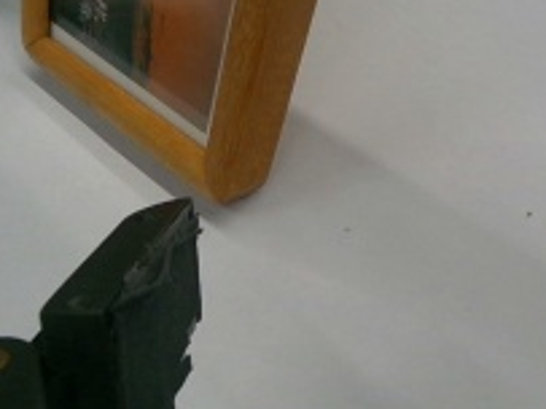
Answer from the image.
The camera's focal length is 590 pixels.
**Question:** what's the real distance the spot at pixel (68, 361) to the spot at pixel (189, 176)
Reply in plain English.
**Answer:** The real-world distance between the spot at pixel (68, 361) and the spot at pixel (189, 176) is approximately 5 in.

**Question:** From where this photo was taken, how far away is the spot at pixel (221, 326)? Reply in plain English.
**Answer:** Judging by eye, the spot at pixel (221, 326) is 7 in from the camera.

**Question:** From the spot at pixel (68, 141), how far is the spot at pixel (410, 60)? Reply in plain English.
**Answer:** Taking depth into account, the spot at pixel (68, 141) and the spot at pixel (410, 60) are 5 in apart.

